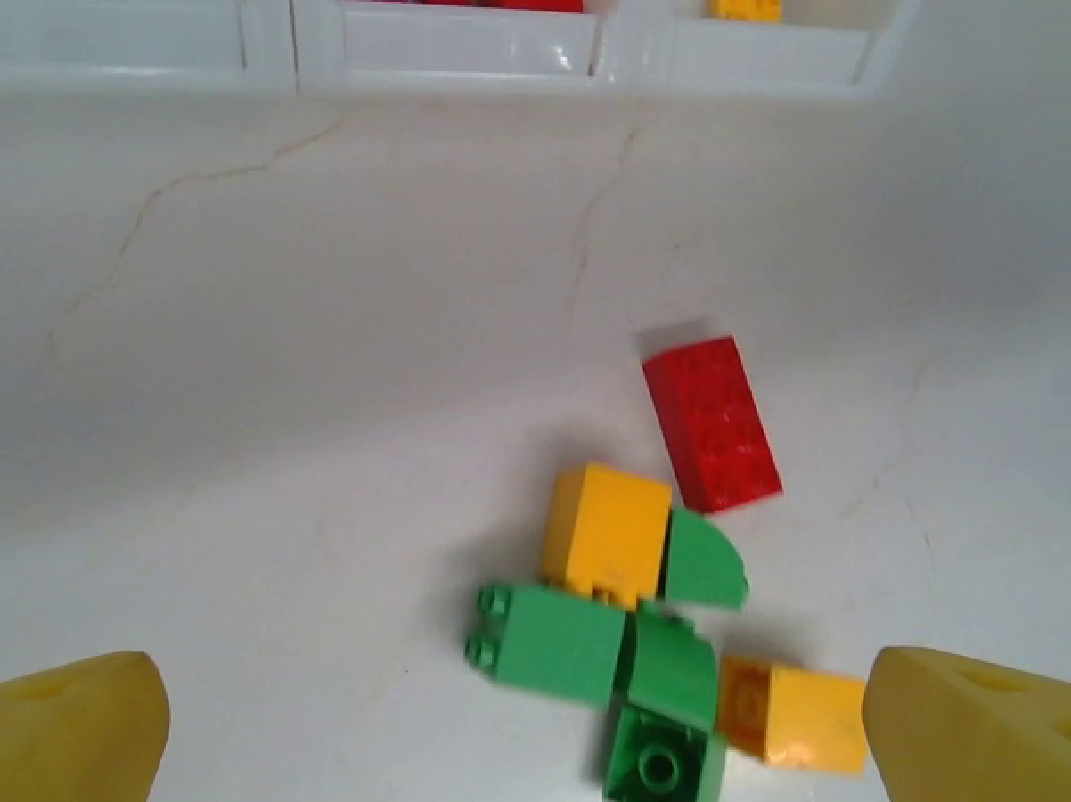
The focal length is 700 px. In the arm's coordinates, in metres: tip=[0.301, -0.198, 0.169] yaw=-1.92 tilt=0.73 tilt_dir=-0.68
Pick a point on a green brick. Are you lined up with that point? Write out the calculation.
Green brick: pixel (546, 640)
Spot straight below the gripper: (390, 631)
Gap right in the picture ~ 0.044 m
Gap up in the picture ~ -0.002 m
Picture right, in the arm's axes = (cos(yaw), sin(yaw)) = (cos(-1.92), sin(-1.92)) = (-0.342, -0.940)
Picture up, in the arm's axes = (-sin(yaw), cos(yaw)) = (0.940, -0.342)
Move = gap right * picture right + gap up * picture up = 0.044 * (-0.342, -0.940) + (-0.002) * (0.940, -0.342) = (-0.017, -0.041) m
Goal = tip + move = (0.301, -0.198) + (-0.017, -0.041) = (0.284, -0.239) m
Distance to move = sqrt((-0.017)**2 + (-0.041)**2) = 0.044 m
Lined up (within 0.02 m)? 0.044 >= 0.02, so no
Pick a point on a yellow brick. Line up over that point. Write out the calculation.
Yellow brick: pixel (604, 533)
Spot straight below the gripper: (390, 631)
Gap right in the picture ~ 0.064 m
Gap up in the picture ~ 0.031 m
Picture right, in the arm's axes = (cos(yaw), sin(yaw)) = (cos(-1.92), sin(-1.92)) = (-0.342, -0.940)
Picture up, in the arm's axes = (-sin(yaw), cos(yaw)) = (0.940, -0.342)
Move = gap right * picture right + gap up * picture up = 0.064 * (-0.342, -0.940) + 0.031 * (0.940, -0.342) = (0.007, -0.071) m
Goal = tip + move = (0.301, -0.198) + (0.007, -0.071) = (0.308, -0.269) m
Distance to move = sqrt(0.007**2 + (-0.071)**2) = 0.071 m
Lined up to begin with (within 0.02 m)? 0.071 >= 0.02, so no
